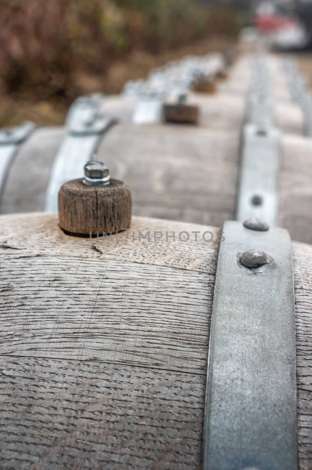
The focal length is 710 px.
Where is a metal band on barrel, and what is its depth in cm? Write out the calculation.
Position in the image: (76, 147)
Edges: (46, 211), (98, 98)
Size in the image = √((98 − 46)² + (211 − 98)²) = 124 px
Actual size ≈ 14.7 cm
Distance = focal length × actual size ÷ size in the image = 710 × 14.7 ÷ 124 = 84.2 cm
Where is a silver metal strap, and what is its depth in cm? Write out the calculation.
Position in the image: (259, 174)
Edges: (258, 217), (261, 126)
Size in the image = √((261 − 258)² + (217 − 126)²) = 91 px
Actual size ≈ 10.1 cm
Distance = focal length × actual size ÷ size in the image = 710 × 10.1 ÷ 91 = 78.8 cm
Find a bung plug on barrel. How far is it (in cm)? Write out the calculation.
Position in the image: (95, 203)
Edges: (59, 213), (130, 191)
Size in the image = √((130 − 59)² + (213 − 191)²) = 74 px
Actual size ≈ 6.2 cm
Distance = focal length × actual size ÷ size in the image = 710 × 6.2 ÷ 74 = 59.5 cm
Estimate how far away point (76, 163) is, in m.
0.81
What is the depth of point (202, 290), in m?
0.53
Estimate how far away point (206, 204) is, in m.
0.77
